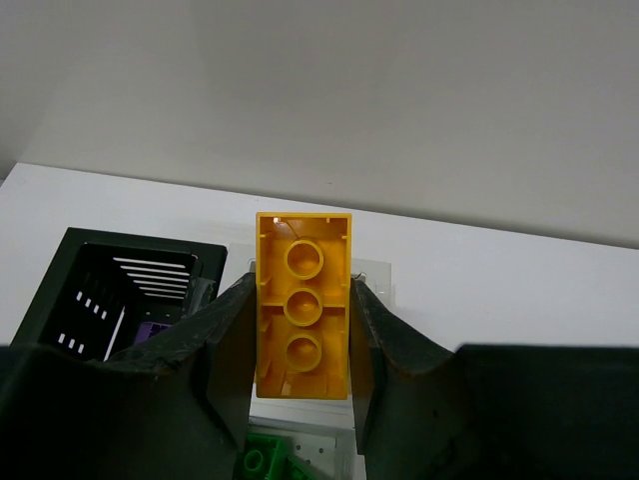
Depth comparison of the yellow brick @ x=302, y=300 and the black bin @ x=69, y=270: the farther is the black bin.
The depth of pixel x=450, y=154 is 35 cm.
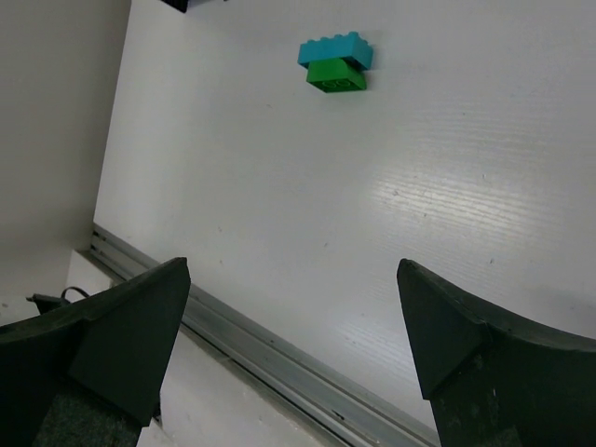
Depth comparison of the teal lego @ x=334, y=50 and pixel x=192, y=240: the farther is pixel x=192, y=240.
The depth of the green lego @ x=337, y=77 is 32 cm.
